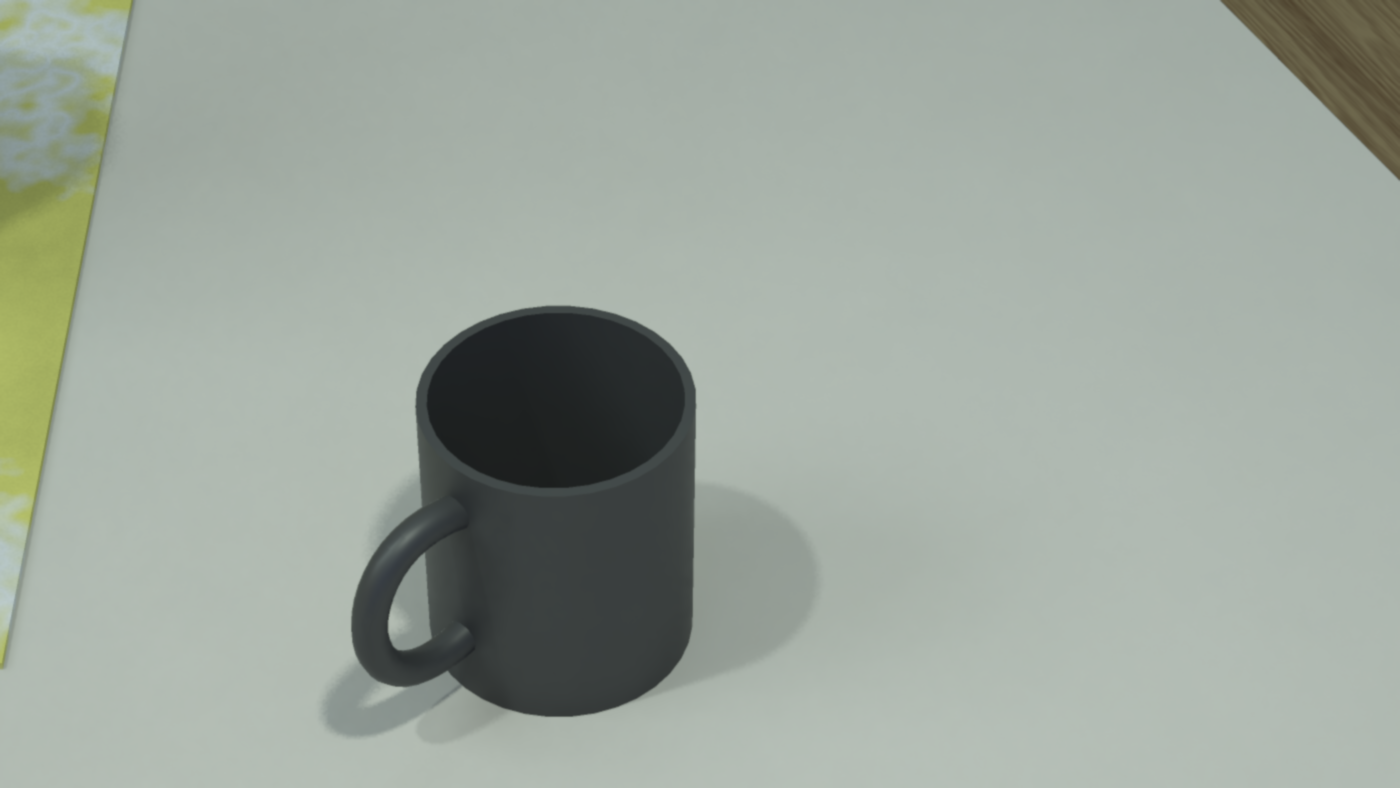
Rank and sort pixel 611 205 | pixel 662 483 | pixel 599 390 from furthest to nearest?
pixel 611 205, pixel 599 390, pixel 662 483

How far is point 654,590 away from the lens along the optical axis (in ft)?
2.783

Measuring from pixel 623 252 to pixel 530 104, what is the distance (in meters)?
0.084

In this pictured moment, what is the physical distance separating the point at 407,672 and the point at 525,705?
0.135 feet

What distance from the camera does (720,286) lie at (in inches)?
39.41

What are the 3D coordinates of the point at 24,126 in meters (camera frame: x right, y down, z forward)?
(-0.227, -0.090, 1.053)

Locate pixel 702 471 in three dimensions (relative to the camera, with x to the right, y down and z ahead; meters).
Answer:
(0.001, 0.023, 0.939)

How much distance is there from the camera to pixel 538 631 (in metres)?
0.843

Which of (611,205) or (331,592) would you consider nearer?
(331,592)

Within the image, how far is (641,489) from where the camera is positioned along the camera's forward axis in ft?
2.683

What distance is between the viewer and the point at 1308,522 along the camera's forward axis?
92.6 cm

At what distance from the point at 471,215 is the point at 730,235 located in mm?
85

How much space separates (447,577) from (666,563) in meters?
0.060

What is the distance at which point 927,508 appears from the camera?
92.9 centimetres

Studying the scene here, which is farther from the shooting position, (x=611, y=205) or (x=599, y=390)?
(x=611, y=205)

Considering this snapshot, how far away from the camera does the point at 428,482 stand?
0.834 meters

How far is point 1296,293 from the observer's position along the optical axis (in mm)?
1002
